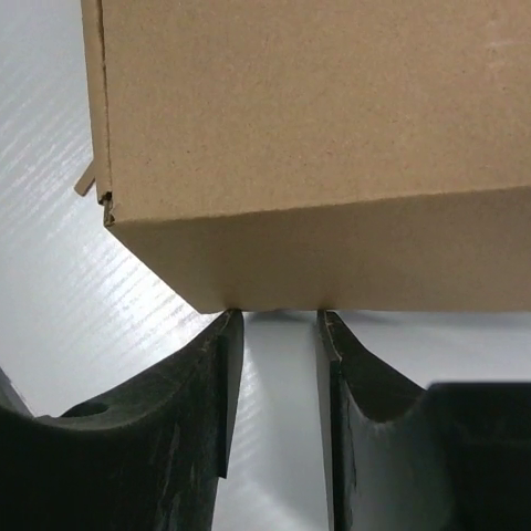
Report fingertip-to-box seen at (368, 154) range.
=> 7.5 cm
